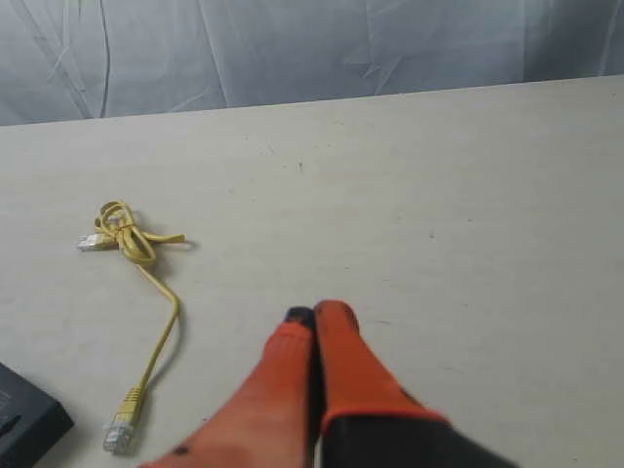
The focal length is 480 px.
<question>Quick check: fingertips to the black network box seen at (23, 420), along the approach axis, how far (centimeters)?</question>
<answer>Something like 11.8 centimeters.</answer>
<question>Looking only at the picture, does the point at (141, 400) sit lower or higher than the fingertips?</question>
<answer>In the picture, the point at (141, 400) appears lower than the fingertips.</answer>
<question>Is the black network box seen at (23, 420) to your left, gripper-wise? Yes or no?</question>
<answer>Yes</answer>
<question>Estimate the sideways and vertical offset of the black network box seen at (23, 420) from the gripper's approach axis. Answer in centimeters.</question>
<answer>Shift 16.3 centimeters to the left and 13.2 centimeters down.</answer>
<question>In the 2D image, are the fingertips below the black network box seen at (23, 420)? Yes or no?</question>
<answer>No.</answer>
